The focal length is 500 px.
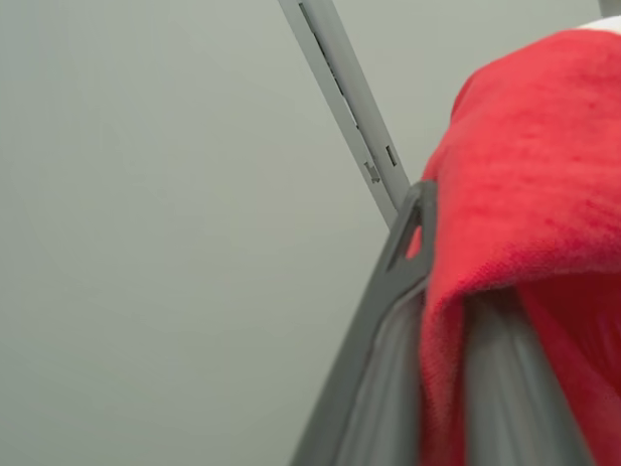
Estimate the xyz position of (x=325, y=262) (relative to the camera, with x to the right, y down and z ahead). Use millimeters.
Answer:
(23, 39, 705)

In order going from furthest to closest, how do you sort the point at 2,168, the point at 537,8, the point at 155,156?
1. the point at 537,8
2. the point at 155,156
3. the point at 2,168

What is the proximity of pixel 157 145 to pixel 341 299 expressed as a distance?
0.324 metres

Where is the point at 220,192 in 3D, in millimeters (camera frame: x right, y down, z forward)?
(-101, -49, 608)

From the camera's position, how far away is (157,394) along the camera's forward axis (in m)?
0.588

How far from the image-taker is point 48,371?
20.76 inches

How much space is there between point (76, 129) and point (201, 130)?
0.406 feet

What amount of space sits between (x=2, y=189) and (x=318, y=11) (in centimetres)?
42.5

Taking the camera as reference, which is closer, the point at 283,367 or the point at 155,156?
the point at 155,156

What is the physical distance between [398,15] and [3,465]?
0.724 m

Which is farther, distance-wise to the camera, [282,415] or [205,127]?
[282,415]

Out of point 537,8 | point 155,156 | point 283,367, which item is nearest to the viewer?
point 155,156

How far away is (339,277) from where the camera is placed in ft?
2.366

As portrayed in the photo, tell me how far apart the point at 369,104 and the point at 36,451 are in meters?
0.556

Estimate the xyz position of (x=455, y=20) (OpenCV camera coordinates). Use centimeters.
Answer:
(25.9, -38.8, 82.9)

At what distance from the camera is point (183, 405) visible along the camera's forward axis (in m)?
0.606

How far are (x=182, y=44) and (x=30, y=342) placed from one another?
32.8 cm

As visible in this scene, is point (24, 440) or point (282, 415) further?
point (282, 415)

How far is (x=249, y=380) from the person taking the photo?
64.9 centimetres

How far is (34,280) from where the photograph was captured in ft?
1.680

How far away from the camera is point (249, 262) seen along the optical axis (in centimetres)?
63.8

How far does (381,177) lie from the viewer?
763mm

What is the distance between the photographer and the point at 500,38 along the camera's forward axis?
0.914 metres
